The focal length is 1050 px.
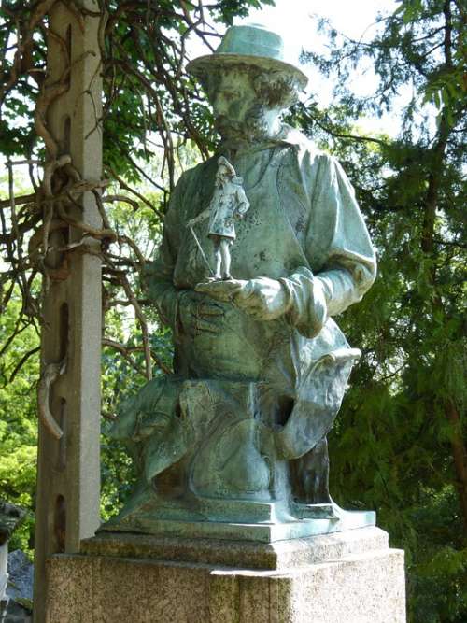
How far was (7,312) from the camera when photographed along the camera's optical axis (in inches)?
576

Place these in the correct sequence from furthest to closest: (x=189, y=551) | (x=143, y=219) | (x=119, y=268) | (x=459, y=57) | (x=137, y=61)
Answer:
1. (x=143, y=219)
2. (x=137, y=61)
3. (x=119, y=268)
4. (x=459, y=57)
5. (x=189, y=551)

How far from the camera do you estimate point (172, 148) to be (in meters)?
5.95

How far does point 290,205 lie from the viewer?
3379 millimetres

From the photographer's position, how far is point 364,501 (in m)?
6.99

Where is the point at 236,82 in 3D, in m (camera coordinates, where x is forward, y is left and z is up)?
(3.37, -0.01, 0.73)

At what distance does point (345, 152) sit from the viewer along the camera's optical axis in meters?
7.89

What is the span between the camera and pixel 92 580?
10.5 ft

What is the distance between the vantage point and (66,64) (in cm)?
595

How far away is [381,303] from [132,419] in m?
3.79

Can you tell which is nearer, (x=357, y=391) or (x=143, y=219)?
(x=357, y=391)

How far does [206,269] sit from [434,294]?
409 centimetres

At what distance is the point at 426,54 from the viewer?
7645 mm

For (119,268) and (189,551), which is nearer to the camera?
(189,551)

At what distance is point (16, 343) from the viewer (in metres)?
16.7

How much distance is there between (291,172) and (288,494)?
103 centimetres

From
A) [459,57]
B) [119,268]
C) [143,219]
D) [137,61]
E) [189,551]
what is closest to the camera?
[189,551]

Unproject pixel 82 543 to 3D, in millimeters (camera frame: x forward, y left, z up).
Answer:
(3320, 476, -731)

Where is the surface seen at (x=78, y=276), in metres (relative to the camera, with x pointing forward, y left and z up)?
(5.73, 0.84, 0.19)

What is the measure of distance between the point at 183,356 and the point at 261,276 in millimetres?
466

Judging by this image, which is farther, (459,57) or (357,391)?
(357,391)

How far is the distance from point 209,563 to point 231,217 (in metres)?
1.03

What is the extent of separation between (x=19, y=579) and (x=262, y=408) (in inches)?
297
